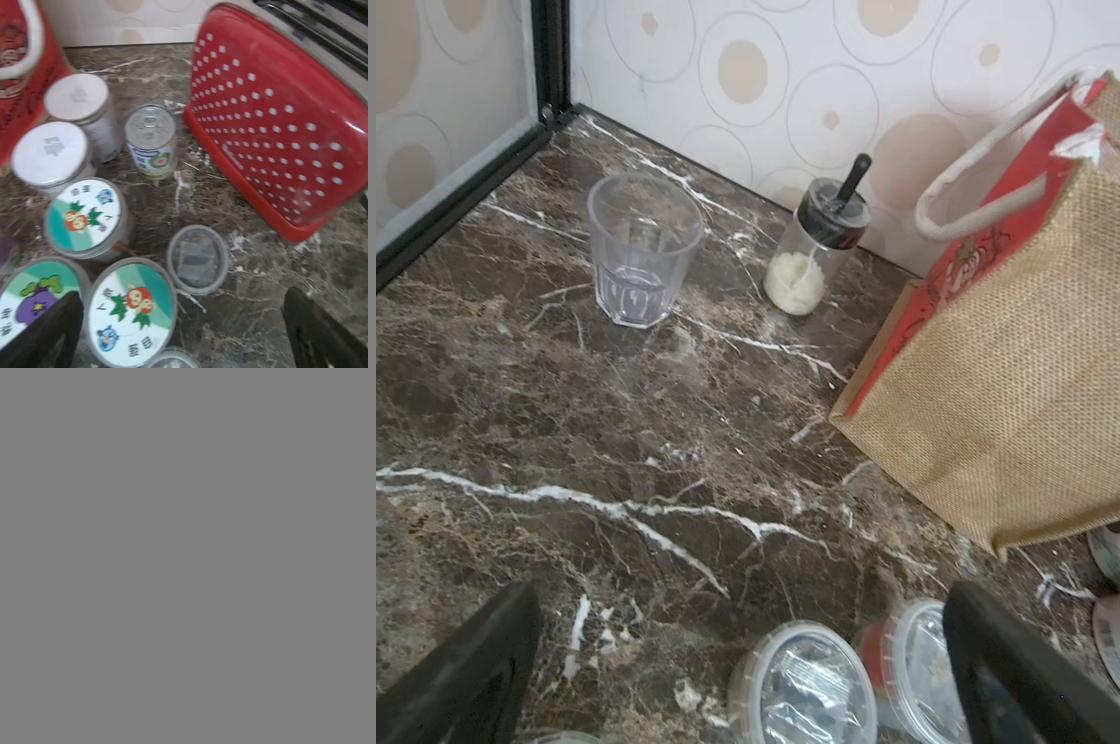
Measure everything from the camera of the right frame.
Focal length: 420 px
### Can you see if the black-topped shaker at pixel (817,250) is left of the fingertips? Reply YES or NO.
NO.

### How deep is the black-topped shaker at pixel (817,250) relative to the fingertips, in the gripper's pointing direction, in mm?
311 millimeters.

